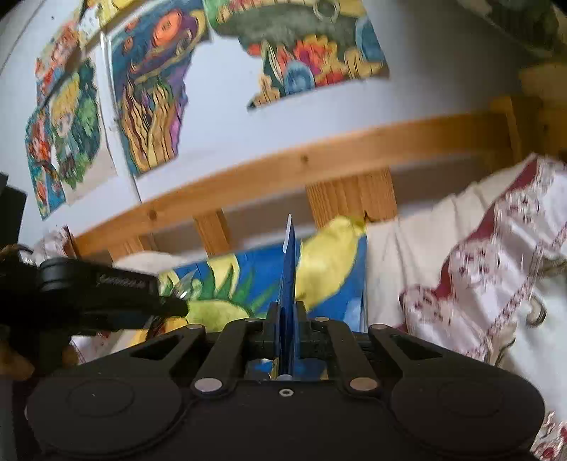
point 135,114 camera depth (cm): 43.7
distant one of point 86,122, point 364,143: point 86,122
point 364,143–point 217,44 distance (cm): 32.0
d_depth(point 119,172, point 302,261) (cm): 16.7
measured depth of point 217,44 (cm): 36.1
point 119,172 → point 135,114 length (cm): 13.7
d(point 86,122, point 302,261) (cm): 62.5
